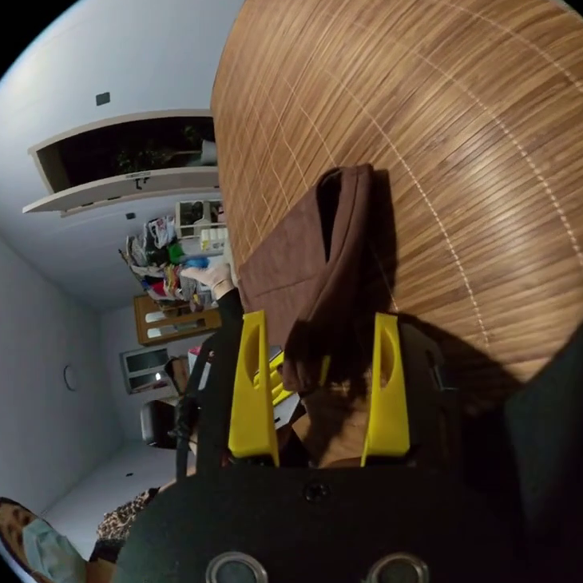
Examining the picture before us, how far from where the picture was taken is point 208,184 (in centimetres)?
276.0

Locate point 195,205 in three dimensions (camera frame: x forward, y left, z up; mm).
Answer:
(2911, 1356, 1213)

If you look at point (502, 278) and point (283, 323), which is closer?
point (502, 278)

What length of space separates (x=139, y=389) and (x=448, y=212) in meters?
6.906

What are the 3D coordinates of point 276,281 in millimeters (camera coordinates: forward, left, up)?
(393, 26, 18)

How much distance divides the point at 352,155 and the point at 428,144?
95 millimetres

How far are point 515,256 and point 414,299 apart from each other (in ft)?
0.301

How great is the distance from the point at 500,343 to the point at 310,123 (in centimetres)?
34.6

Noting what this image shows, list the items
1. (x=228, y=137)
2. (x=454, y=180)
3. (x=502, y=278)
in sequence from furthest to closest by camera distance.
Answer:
(x=228, y=137)
(x=454, y=180)
(x=502, y=278)

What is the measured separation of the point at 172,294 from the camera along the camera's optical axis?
3.212 meters

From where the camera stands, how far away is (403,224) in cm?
17.4

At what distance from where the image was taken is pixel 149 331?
486.0cm

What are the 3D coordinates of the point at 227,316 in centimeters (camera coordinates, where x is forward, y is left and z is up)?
(94.6, 28.0, -10.3)

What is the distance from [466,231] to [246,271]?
0.495 metres

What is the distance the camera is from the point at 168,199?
271.0cm

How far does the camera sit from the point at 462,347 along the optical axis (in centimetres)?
13.5

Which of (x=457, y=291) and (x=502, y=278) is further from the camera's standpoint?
(x=457, y=291)

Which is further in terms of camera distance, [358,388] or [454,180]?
[358,388]

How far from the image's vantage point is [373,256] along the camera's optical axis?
0.213 m

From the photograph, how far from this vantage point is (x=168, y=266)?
10.127ft

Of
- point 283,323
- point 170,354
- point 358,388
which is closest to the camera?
point 358,388

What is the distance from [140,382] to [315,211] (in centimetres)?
678.8

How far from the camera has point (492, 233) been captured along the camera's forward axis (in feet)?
0.350
